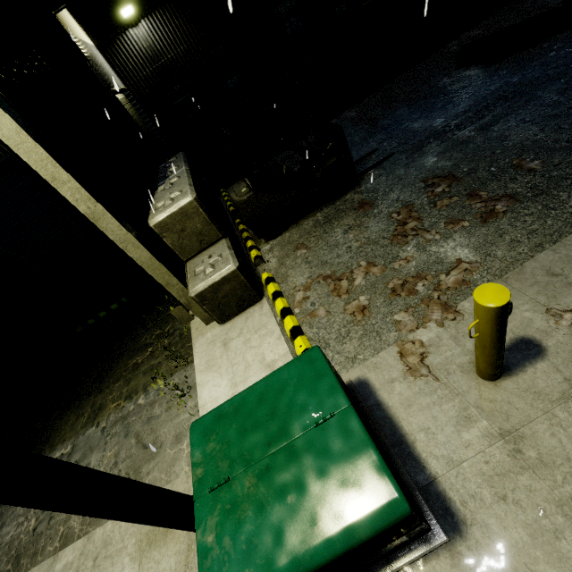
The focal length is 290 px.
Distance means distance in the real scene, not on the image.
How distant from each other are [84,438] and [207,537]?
5237 mm

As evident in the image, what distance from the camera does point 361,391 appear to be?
125 inches

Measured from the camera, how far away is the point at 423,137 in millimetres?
6410

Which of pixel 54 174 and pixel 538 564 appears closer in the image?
pixel 538 564

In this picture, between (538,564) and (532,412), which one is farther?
(532,412)

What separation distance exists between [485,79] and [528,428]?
318 inches

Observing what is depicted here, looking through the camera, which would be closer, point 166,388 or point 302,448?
point 302,448

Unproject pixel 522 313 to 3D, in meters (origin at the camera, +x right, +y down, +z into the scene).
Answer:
(2.46, 0.28, 2.97)

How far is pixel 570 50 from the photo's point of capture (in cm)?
607

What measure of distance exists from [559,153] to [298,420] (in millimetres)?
5532

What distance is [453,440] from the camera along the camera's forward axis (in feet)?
8.32

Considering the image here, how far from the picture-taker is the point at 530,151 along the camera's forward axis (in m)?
4.65

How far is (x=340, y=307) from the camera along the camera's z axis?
427 cm

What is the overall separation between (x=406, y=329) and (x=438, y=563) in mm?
2139

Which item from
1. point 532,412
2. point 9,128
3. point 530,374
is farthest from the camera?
point 9,128

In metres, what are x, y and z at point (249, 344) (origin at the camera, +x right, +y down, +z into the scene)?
(-0.60, 0.97, 4.73)

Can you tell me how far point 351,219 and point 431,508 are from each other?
451 cm

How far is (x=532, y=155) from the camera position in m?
4.57

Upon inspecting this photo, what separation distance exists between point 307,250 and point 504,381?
3.66m

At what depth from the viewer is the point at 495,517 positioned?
2131 millimetres

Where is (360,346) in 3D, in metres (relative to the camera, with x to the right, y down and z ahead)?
(0.97, 0.78, 3.71)

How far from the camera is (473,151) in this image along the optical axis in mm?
5297

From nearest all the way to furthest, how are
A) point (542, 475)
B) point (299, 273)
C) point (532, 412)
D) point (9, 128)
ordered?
point (542, 475), point (532, 412), point (9, 128), point (299, 273)
